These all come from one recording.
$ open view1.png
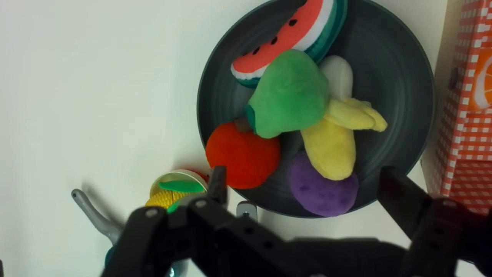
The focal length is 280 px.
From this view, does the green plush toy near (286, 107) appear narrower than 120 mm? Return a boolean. true
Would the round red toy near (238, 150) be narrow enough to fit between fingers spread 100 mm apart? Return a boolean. true
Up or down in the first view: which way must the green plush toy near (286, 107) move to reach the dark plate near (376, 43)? up
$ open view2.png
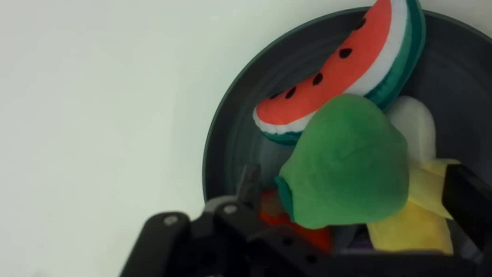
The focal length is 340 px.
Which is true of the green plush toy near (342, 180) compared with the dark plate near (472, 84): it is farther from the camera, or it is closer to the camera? closer
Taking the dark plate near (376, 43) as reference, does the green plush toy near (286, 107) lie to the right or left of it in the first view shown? left
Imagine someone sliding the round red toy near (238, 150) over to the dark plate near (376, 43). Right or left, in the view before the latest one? right
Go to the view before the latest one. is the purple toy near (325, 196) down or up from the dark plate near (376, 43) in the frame down
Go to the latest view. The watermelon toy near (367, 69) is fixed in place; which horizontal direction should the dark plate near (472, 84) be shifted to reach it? left
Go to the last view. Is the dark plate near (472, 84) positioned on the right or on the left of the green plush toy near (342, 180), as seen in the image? right
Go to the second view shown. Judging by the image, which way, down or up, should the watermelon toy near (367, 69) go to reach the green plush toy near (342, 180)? down
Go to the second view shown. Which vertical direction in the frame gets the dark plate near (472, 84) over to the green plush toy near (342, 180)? down
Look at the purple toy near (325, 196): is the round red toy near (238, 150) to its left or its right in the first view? left
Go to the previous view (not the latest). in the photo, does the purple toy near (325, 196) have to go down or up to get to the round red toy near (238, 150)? up
